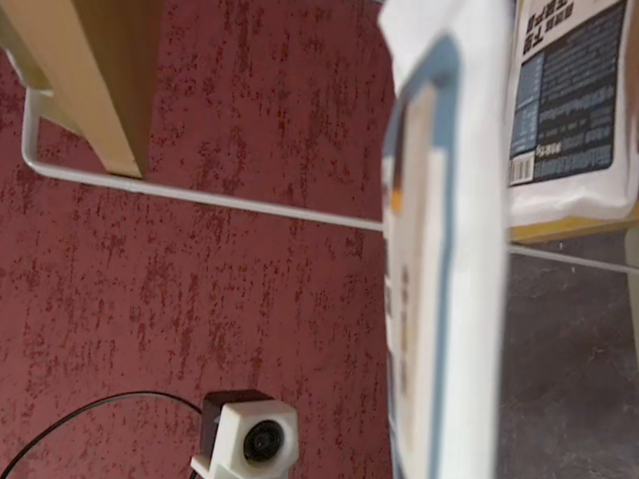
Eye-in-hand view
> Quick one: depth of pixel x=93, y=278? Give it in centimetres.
Approx. 66.7 centimetres
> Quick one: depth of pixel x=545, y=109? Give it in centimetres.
Approx. 22.5 centimetres
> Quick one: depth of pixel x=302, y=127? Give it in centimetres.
Approx. 74.9 centimetres
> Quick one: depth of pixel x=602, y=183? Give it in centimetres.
Approx. 18.0 centimetres
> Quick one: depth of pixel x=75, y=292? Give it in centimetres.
Approx. 66.2 centimetres
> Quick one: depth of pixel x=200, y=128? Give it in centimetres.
Approx. 72.0 centimetres
